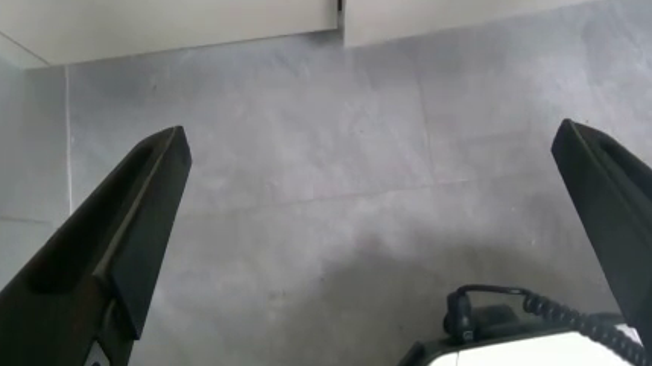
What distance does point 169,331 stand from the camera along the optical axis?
72.3 centimetres

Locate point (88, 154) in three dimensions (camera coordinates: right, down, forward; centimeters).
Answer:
(-35.7, -4.4, 74.2)

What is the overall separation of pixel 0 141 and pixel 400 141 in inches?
21.07

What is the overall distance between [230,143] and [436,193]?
1.057 ft

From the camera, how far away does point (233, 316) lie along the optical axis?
0.72 meters

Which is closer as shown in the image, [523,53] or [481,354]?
[481,354]

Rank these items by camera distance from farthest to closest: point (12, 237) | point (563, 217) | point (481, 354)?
1. point (563, 217)
2. point (12, 237)
3. point (481, 354)

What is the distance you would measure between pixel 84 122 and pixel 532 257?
0.70 m

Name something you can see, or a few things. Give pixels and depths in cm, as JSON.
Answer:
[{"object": "grey tiled floor", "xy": [307, 187], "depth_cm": 74.5}]

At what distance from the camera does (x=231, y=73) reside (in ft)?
2.48

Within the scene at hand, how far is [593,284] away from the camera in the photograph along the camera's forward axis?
716mm

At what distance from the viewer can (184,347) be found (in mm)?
720

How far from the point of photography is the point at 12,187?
0.62m

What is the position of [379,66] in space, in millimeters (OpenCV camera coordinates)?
(83, -183, 760)

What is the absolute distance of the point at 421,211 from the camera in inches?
29.08

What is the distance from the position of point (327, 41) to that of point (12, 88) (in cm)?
43.6

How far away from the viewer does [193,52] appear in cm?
75.9

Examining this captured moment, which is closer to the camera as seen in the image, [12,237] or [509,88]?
[12,237]
